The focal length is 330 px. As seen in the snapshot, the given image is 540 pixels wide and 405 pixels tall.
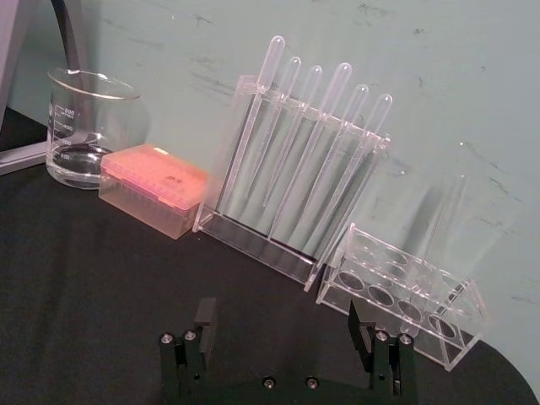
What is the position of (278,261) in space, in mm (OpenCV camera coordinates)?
(13, 72, 401)

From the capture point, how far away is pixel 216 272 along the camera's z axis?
1.136 feet

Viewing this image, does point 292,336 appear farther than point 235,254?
No

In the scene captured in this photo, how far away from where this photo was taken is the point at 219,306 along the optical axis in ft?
1.01

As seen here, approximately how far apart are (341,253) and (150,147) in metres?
0.27

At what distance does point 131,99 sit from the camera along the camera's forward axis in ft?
1.20

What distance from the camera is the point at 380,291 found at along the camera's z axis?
37.9 centimetres

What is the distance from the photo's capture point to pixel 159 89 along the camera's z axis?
0.42 m

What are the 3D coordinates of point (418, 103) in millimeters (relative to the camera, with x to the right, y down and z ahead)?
(154, -102, 338)

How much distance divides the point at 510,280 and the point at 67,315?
44.4 cm

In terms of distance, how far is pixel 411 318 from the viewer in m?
0.37

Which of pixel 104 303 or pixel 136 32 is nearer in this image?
pixel 104 303

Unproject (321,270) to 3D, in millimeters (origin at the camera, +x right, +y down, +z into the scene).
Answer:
(65, 83, 409)

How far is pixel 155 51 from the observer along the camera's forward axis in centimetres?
40.5

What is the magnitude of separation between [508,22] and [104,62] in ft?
1.48

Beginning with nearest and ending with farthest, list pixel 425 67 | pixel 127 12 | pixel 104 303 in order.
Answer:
pixel 104 303, pixel 425 67, pixel 127 12

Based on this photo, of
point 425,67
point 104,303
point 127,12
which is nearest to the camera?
point 104,303

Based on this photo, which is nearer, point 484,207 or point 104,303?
point 104,303

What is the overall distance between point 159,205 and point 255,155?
5.09 inches

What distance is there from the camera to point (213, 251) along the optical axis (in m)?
0.38

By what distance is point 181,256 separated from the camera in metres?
0.35

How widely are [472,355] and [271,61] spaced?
1.320 feet

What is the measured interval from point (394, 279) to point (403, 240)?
6.9cm
